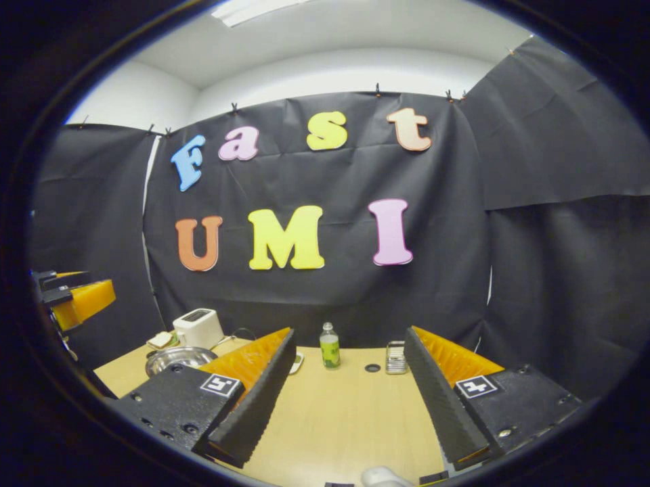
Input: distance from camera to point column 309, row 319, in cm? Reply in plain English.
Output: From the viewpoint of this photo, point column 309, row 319 is 93.5 cm away.
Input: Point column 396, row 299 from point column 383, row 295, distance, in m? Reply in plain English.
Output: The straight-line distance between point column 396, row 299 and point column 383, row 295 is 0.061 m.
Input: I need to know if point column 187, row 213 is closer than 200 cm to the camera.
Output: yep
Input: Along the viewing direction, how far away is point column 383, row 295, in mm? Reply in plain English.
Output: Along the camera's viewing axis, point column 383, row 295 is 878 mm out.
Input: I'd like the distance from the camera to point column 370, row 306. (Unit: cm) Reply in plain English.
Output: The camera sees point column 370, row 306 at a depth of 88.7 cm.
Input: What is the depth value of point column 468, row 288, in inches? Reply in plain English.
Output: The depth of point column 468, row 288 is 31.5 in.
